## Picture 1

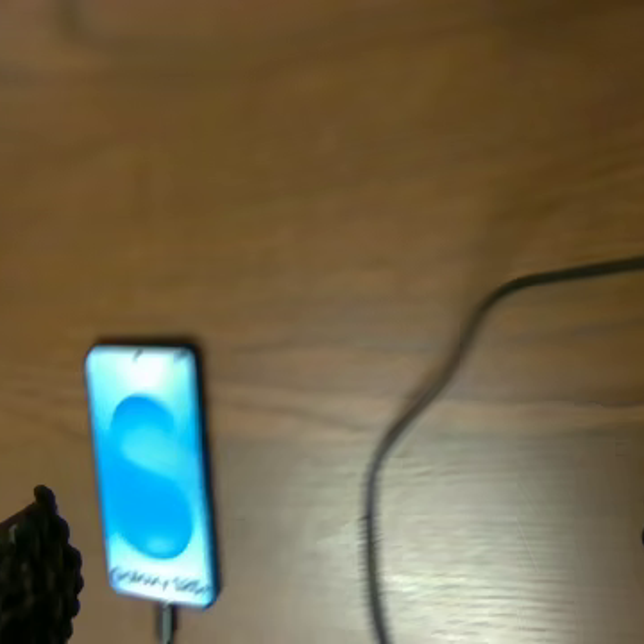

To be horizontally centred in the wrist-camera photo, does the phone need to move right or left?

right

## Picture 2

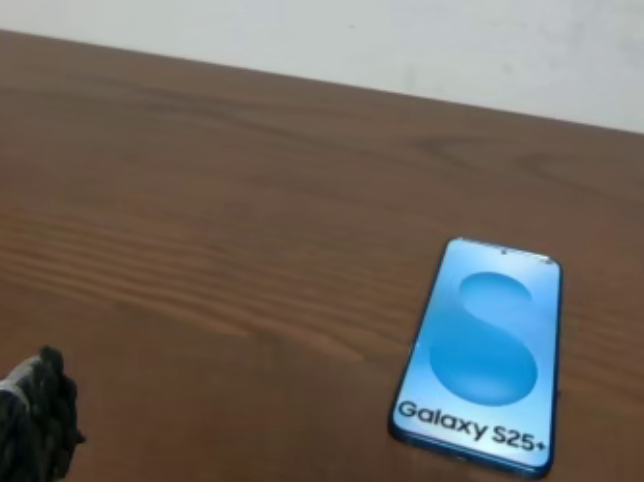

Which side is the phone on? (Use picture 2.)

right

